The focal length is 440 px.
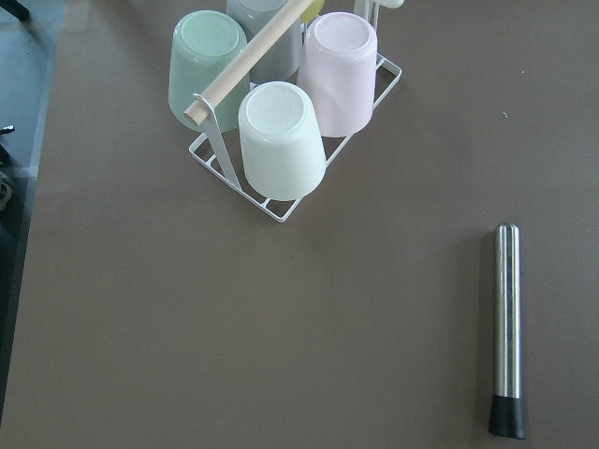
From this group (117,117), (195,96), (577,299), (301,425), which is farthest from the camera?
(117,117)

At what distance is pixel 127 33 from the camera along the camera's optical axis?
0.531 metres

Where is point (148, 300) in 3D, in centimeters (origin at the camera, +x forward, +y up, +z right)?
(44.8, -7.6, -15.6)

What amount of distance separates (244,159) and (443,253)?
0.778 feet

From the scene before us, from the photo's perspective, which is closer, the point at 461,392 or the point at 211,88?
the point at 211,88

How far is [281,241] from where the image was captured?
46.4 cm

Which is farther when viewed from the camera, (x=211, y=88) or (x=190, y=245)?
(x=190, y=245)

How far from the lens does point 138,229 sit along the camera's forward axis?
467 mm

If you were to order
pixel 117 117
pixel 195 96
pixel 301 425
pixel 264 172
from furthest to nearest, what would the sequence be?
pixel 117 117 > pixel 301 425 > pixel 264 172 > pixel 195 96

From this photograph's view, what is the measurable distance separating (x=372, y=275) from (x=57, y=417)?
33.8 cm

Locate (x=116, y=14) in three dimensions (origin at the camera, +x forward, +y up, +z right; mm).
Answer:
(538, 264, -227)

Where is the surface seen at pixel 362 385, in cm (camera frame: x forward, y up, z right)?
(42.7, -15.6, 6.1)

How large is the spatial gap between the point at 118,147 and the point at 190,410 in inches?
11.56

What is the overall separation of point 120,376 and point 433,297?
12.76 inches

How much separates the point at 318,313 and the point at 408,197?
6.31 inches

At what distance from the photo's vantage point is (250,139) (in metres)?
0.325

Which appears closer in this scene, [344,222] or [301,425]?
[301,425]

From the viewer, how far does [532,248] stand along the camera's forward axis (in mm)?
464

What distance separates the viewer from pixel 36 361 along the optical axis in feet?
1.412

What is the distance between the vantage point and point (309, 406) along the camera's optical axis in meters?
0.422

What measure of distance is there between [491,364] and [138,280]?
0.368m

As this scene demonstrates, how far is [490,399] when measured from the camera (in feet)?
1.390

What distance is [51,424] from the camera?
41.6cm
